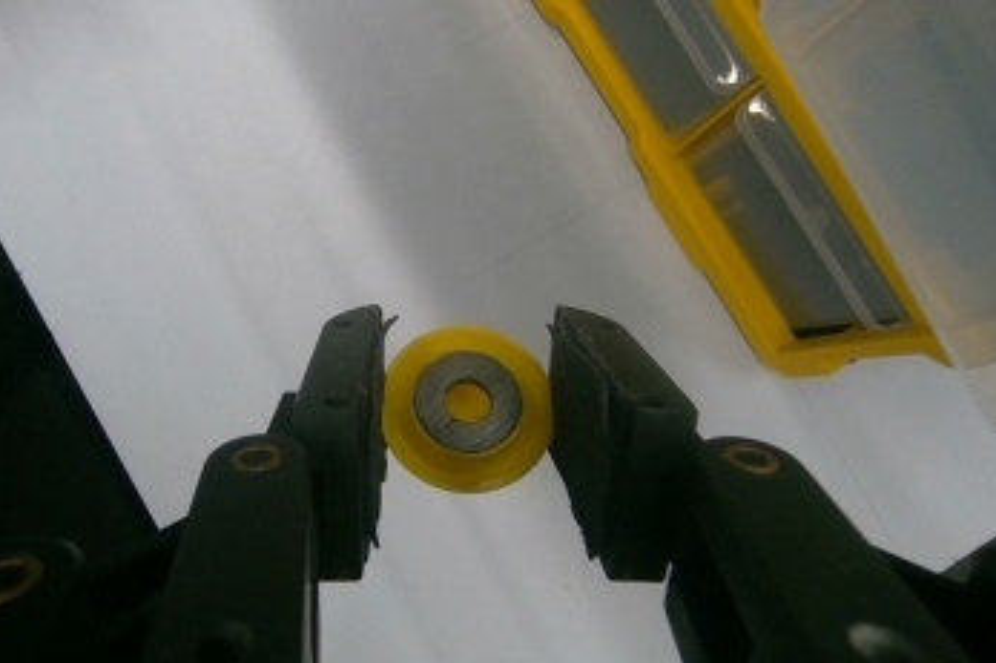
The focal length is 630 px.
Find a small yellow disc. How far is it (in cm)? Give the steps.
Location: (466, 380)
Endpoints: (467, 328), (467, 492)
Span in pixels = 492 - 328 = 164 px
Real span ~ 2.3 cm
Depth = focal length * real span / span in pixels = 630 * 2.3 / 164 = 8.8 cm
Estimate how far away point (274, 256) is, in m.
0.345
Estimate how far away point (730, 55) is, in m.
0.258
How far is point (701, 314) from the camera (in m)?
0.359
